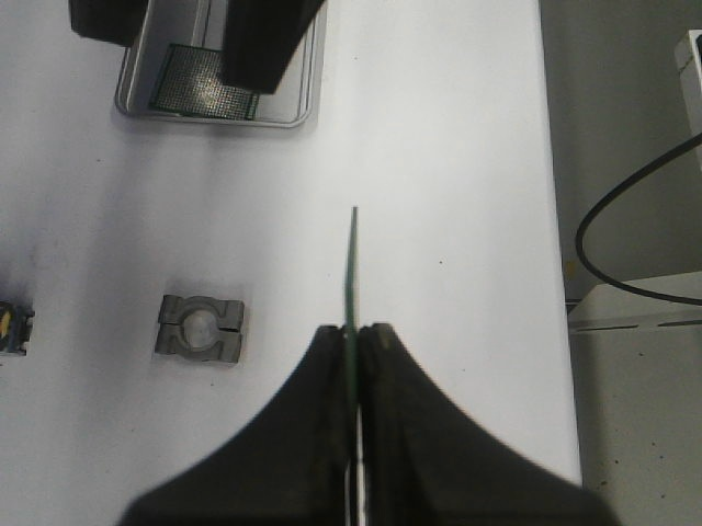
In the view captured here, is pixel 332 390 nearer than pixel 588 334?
Yes

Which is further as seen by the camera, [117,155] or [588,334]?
[588,334]

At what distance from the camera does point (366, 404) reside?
3.93 inches

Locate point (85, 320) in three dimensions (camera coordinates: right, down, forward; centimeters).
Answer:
(-17.5, 5.4, 35.6)

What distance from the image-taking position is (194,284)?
1.195 feet

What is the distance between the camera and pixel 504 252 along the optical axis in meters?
0.373

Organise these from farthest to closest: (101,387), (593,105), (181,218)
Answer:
(593,105) → (181,218) → (101,387)

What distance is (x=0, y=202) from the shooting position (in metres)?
0.382

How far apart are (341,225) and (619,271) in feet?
3.038

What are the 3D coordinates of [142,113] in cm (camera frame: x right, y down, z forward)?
(-15.6, -9.3, 40.1)

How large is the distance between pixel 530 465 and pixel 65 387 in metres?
0.349

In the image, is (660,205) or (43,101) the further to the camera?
(660,205)

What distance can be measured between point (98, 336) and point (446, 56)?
32.5 cm

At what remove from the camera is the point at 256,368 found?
34.7 cm

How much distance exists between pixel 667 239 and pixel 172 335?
1.110 metres

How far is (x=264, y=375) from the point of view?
1.134 feet

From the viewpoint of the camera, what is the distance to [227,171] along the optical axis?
0.391 meters

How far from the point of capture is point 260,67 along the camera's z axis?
0.157m

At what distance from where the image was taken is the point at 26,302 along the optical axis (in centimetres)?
35.9

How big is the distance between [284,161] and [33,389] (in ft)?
0.723

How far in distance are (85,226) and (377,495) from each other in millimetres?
351

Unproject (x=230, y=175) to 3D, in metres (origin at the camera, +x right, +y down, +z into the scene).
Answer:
(-0.088, -0.046, 0.390)

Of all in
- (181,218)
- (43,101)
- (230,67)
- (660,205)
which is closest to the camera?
(230,67)
